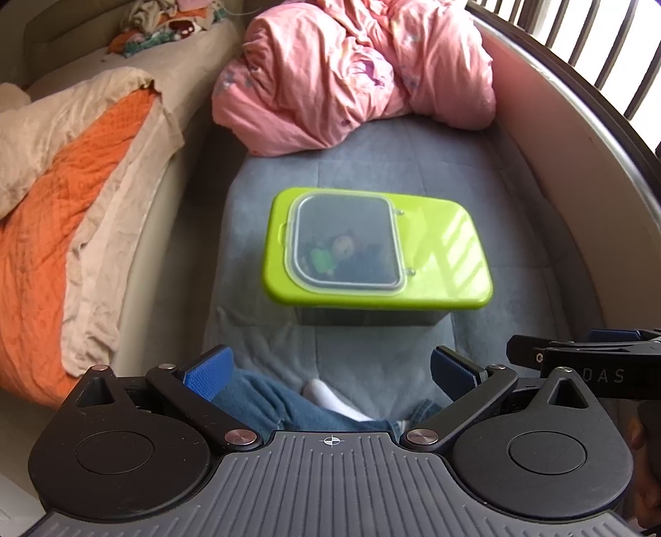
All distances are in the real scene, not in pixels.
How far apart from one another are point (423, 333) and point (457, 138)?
2.170ft

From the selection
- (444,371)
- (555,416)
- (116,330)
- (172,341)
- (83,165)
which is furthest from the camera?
(172,341)

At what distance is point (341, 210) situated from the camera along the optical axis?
1.685ft

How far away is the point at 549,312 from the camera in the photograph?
56.8cm

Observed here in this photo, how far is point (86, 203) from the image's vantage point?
49.4 centimetres

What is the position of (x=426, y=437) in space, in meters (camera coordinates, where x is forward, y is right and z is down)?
(0.062, 0.022, 0.038)

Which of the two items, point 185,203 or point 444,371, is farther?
point 185,203

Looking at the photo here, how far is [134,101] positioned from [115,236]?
0.398 m

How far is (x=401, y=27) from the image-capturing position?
0.655 m

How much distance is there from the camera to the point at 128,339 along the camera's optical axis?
67.6cm

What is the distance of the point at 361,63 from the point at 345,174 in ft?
0.993

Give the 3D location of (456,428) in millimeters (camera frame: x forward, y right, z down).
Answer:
(65, 31, 38)

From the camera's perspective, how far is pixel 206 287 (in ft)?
3.085

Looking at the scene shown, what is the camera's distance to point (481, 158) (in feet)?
2.677

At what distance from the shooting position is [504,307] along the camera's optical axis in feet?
1.875

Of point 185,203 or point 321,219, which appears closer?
point 321,219

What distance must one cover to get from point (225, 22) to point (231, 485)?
1837 mm
